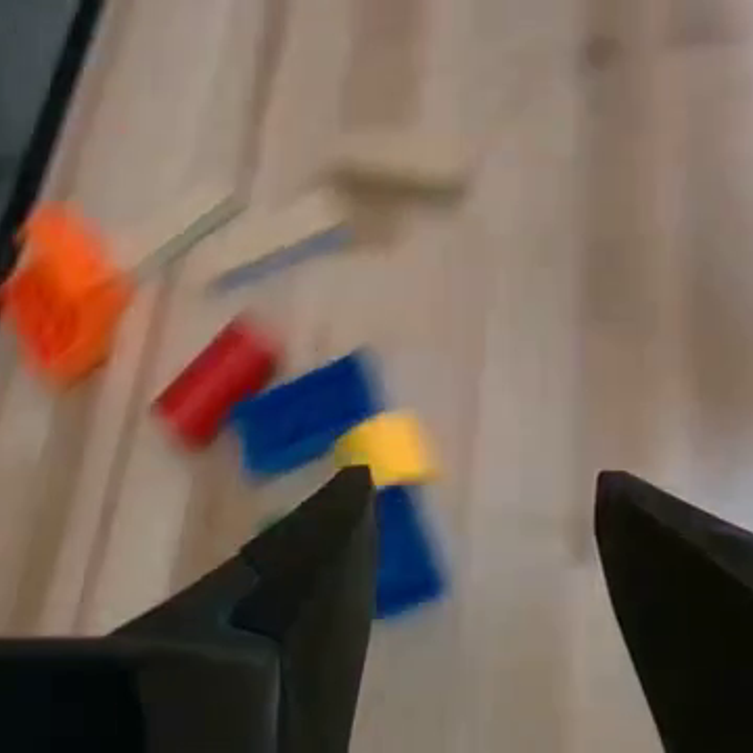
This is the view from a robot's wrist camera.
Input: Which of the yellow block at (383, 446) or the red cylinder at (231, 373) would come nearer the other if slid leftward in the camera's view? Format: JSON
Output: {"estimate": "the yellow block"}
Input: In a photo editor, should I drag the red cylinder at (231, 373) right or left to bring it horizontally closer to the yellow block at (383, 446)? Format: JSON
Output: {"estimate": "right"}
